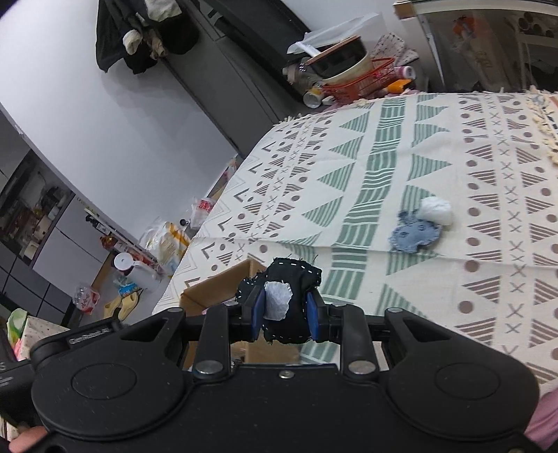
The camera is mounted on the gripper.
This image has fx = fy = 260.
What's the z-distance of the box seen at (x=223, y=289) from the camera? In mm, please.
362 mm.

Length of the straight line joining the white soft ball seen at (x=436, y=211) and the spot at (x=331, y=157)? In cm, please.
28.5 cm.

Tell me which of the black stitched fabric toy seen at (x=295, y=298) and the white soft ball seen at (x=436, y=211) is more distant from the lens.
The white soft ball.

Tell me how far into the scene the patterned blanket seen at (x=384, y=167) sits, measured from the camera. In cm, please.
41.5 cm.

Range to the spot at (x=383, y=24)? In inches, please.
24.4 in.

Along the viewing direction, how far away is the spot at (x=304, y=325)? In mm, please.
123 mm.

